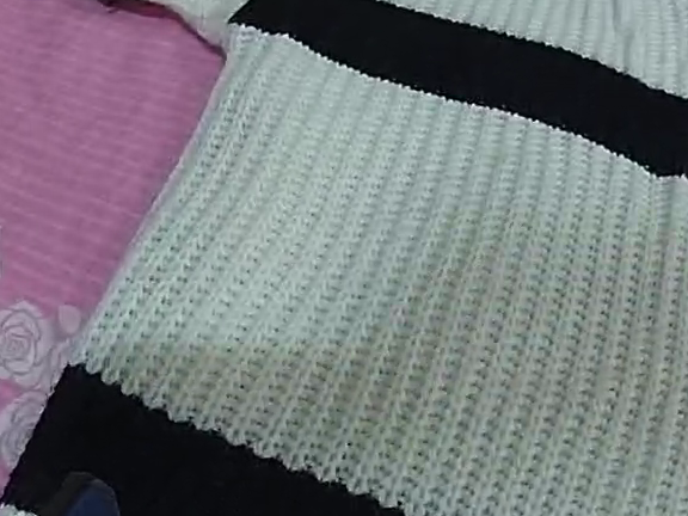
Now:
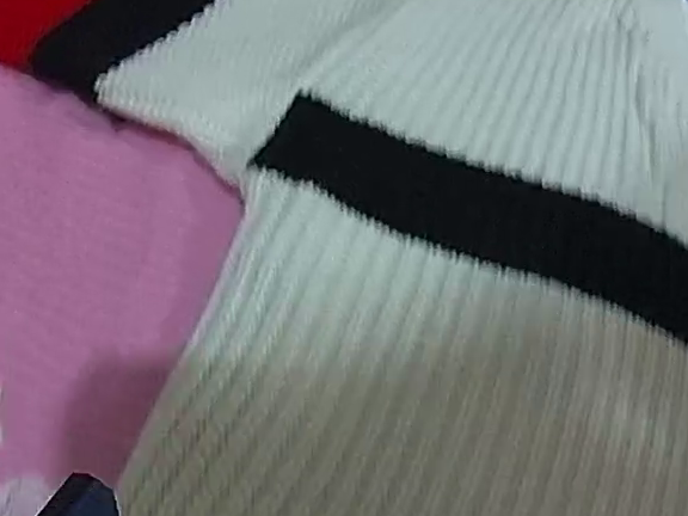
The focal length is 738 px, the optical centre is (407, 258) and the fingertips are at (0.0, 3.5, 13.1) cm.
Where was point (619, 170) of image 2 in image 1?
[582, 23]
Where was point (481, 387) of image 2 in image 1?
[453, 203]
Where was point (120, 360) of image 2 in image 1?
[109, 192]
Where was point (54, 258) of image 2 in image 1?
[50, 118]
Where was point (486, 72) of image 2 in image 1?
out of view
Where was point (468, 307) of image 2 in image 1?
[438, 136]
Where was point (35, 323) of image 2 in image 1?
[32, 172]
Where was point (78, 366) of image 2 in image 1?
[70, 202]
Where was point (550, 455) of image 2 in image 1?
[519, 262]
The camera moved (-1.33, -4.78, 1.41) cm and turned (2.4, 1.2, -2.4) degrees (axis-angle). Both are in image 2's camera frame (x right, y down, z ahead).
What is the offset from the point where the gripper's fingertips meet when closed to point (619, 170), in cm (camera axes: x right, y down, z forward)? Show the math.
In image 1: (582, 23)
Lens distortion: too large to triangulate
Depth by eye ≈ 28.4 cm
Right of the camera ≈ 8.4 cm
Down from the camera ≈ -3.5 cm
From the fingertips = (right, down, depth) − fingertips = (8.4, -3.5, 28.4) − (0.0, 3.5, 13.1) = (8.4, -7.0, 15.3) cm
Would the fingertips close on that exact spot? no
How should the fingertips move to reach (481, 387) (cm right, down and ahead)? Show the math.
In image 1: (453, 203)
Lens distortion: small
With the camera's turn undone = (453, 203) rotated by (-2.4, -1.2, 2.4) degrees = (439, 236)
Disparity in y = 236 − 387 = -151 px
Pixels from centre = 236 − 258 = -22 px
Depth = (focal length × move down − pixels from centre × move ahead) / disparity = (738 × (-4.78) − (-22) × 1.41) / (-151) = (-3527.64 − (-31.02)) / (-151) = -3496.62 / (-151) = 23.2 cm
Right of the camera = (x − centre x) × depth / focal length = (481 − 407) × 23.2 / 738 = 2.3 cm
Down from the camera = (y − centre y) × depth / focal length = (387 − 258) × 23.2 / 738 = 4.1 cm
From the fingertips = (right, down, depth) − fingertips = (2.3, 4.1, 23.2) − (0.0, 3.5, 13.1) = (2.3, 0.6, 10.1) cm
Would the fingertips close on that exact spot? no
